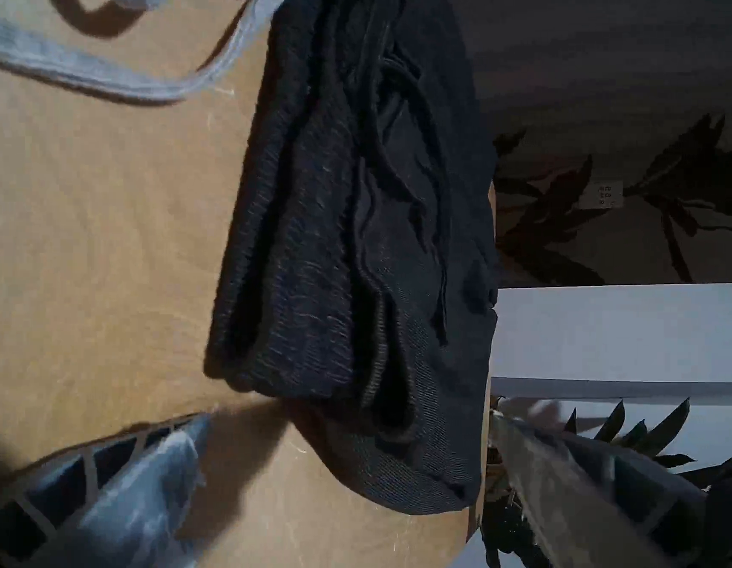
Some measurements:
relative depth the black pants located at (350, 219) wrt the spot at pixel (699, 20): -688 millimetres
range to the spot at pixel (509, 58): 1089 millimetres
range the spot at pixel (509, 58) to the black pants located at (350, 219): 1164 millimetres
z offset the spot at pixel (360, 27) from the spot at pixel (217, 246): 43 millimetres
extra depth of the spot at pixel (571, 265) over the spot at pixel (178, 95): 1136 millimetres
